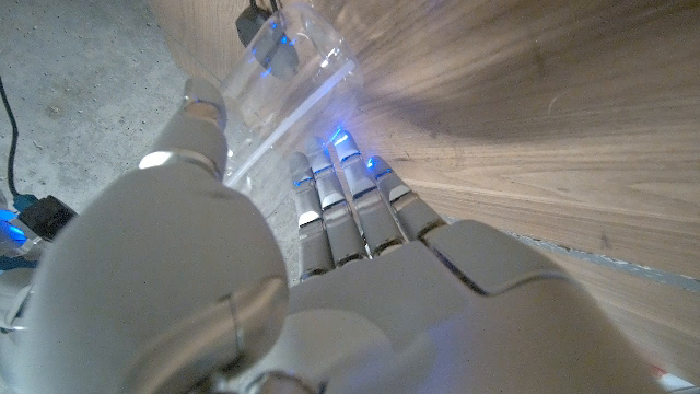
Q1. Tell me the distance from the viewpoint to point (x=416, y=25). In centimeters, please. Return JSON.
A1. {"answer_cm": 13.5}

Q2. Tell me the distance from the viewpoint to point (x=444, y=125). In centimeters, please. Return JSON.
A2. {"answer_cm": 18.7}

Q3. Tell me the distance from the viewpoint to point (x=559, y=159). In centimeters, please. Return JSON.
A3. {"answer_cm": 14.8}

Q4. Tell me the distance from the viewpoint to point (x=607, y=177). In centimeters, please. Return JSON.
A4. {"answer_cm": 13.9}

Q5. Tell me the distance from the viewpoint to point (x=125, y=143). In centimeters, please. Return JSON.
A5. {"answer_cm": 62.4}

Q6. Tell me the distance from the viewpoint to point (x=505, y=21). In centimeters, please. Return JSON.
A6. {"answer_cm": 10.8}

